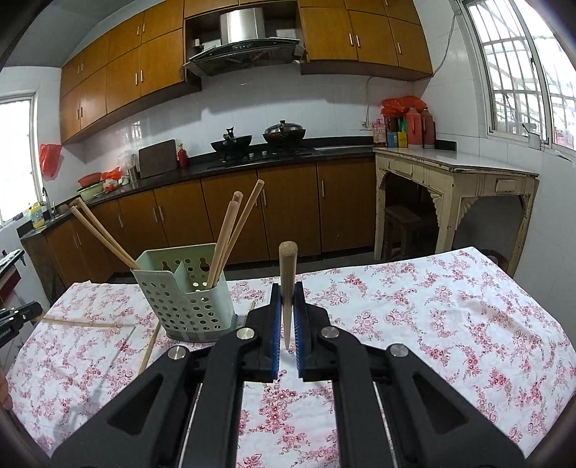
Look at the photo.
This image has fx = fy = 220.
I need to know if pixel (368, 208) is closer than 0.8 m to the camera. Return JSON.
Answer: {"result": false}
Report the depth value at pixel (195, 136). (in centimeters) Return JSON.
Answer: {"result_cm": 173.0}
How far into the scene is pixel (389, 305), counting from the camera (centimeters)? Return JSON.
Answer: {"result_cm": 34.3}
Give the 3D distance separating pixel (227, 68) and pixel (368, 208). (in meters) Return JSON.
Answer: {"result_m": 1.606}
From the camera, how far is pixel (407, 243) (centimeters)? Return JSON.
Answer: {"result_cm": 109.2}
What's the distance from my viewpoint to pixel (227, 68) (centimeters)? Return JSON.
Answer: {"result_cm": 142.9}
